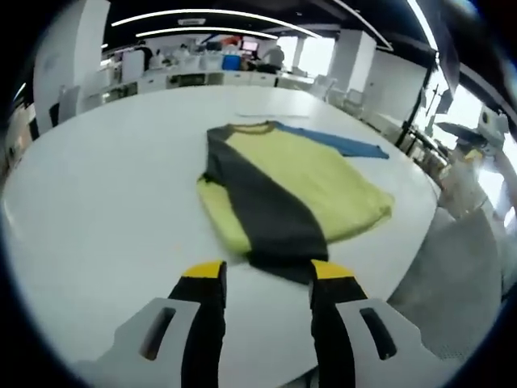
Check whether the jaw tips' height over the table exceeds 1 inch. Yes.
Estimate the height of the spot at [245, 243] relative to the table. About 0.7 inches.
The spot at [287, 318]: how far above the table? About 0.0 inches.
